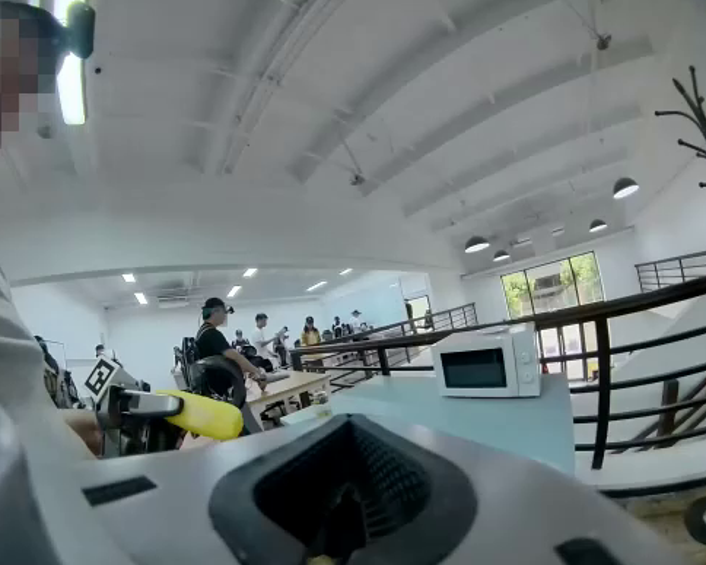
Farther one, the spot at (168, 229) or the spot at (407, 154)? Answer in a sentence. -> The spot at (407, 154) is farther.
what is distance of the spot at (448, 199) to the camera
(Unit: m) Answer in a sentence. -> The spot at (448, 199) sits about 4.79 meters away.
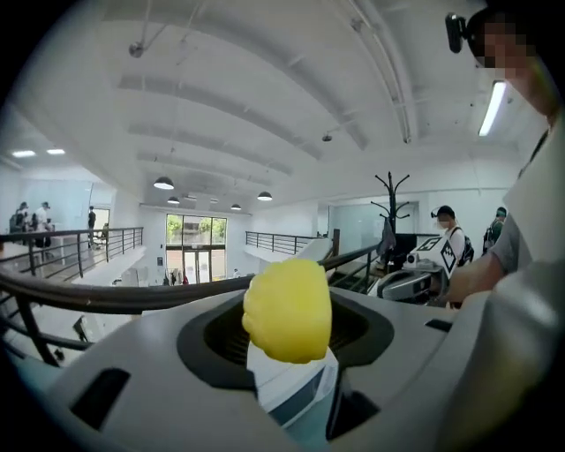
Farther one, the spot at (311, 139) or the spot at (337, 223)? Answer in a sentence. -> The spot at (337, 223) is farther.
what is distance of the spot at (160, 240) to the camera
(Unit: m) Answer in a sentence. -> The spot at (160, 240) sits about 5.35 meters away.
